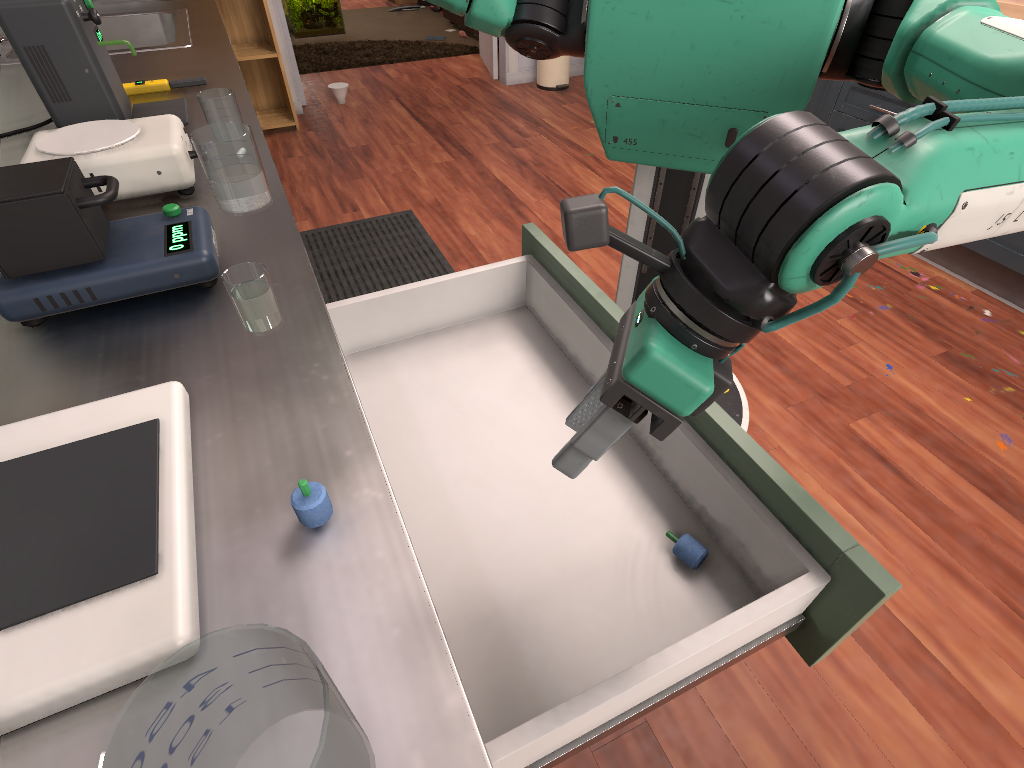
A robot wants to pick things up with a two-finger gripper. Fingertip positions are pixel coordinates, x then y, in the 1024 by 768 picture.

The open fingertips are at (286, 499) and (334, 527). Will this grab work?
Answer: Yes

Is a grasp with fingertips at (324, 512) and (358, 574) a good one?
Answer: No

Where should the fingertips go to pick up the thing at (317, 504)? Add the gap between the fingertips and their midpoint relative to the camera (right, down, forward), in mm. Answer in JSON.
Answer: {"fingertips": [[281, 525], [344, 494]], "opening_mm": 45, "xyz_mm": [-139, 88, 382]}

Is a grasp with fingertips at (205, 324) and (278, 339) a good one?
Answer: No

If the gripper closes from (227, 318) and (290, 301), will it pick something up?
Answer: Yes

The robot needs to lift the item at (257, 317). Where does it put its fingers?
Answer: [[229, 322], [290, 305]]

